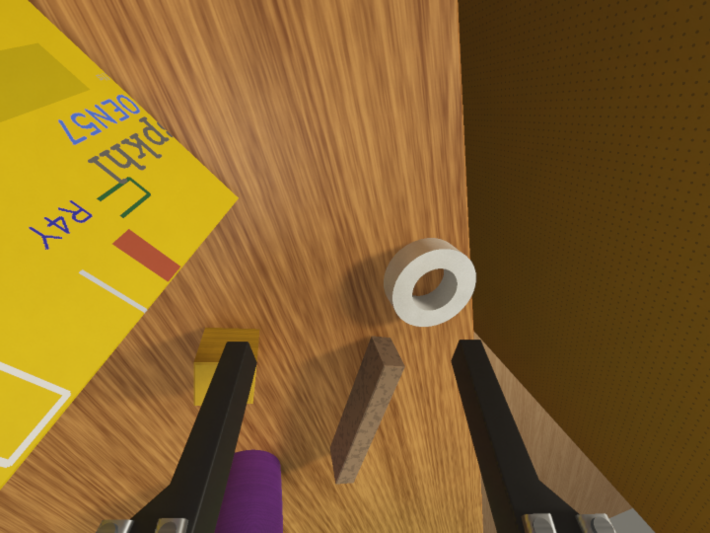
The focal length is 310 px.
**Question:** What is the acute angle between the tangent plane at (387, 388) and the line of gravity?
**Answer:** roughly 90°

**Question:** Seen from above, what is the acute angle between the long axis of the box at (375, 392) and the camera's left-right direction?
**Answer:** roughly 74°

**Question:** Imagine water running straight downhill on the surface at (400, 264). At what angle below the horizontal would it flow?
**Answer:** roughly 89°

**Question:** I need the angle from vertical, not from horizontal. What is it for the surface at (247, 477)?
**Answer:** roughly 2°

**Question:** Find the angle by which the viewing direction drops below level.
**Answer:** roughly 60°

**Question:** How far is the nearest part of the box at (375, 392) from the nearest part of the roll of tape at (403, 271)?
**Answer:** roughly 2.5cm

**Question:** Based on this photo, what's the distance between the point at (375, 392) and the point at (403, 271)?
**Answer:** roughly 8.8cm

